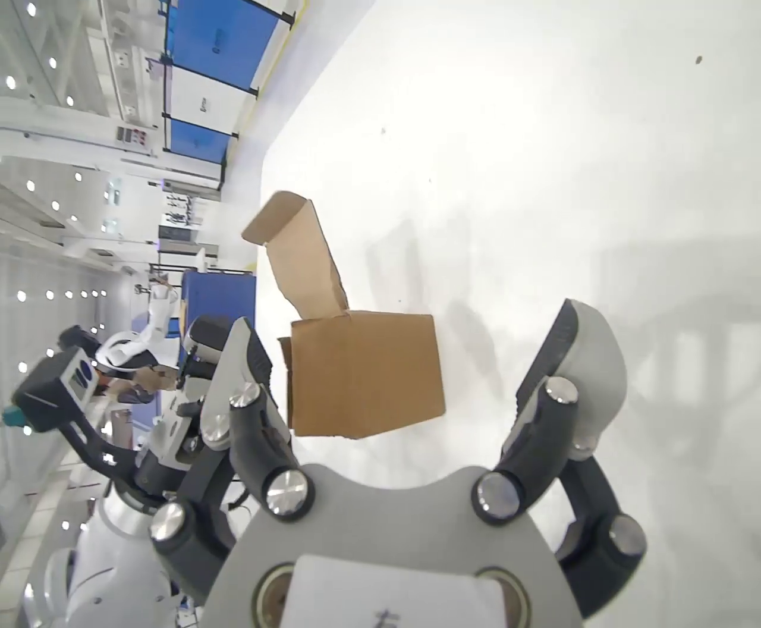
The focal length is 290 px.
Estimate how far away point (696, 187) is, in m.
0.120
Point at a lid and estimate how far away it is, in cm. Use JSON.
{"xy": [286, 225], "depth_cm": 21.4}
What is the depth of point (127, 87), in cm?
391.5
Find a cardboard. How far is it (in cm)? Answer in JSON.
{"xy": [363, 373], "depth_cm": 18.4}
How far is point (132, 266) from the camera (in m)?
5.007
